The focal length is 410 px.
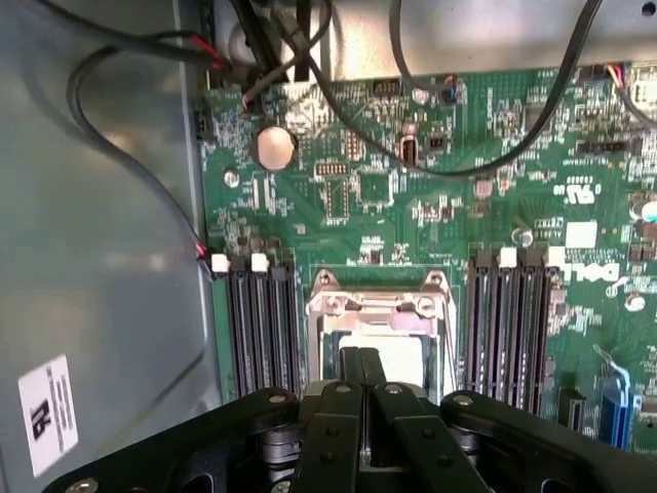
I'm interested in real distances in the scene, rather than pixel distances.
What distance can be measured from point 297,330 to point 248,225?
0.062 m

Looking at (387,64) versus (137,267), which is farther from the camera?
(387,64)

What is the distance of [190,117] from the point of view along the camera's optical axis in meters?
0.198

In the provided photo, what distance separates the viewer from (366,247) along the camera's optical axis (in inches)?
8.08

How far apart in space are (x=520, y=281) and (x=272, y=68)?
6.32 inches

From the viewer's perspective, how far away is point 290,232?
20.9 cm

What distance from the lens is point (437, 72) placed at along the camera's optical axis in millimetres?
197

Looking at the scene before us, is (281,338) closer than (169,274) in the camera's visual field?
No

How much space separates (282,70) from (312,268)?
0.096 m

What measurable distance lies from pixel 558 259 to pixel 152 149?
182 mm

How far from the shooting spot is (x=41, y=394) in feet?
0.376

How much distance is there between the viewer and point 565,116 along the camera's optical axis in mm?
180

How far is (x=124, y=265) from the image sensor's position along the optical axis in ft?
0.502

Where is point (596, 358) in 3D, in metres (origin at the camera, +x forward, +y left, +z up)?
(0.199, -0.134, -0.054)

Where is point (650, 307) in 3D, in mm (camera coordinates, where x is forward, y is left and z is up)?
(191, -154, -27)

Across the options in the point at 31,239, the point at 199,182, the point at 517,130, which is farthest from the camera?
the point at 199,182

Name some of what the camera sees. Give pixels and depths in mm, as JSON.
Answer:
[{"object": "cpu", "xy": [406, 361], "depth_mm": 206}]

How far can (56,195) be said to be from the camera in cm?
12.0
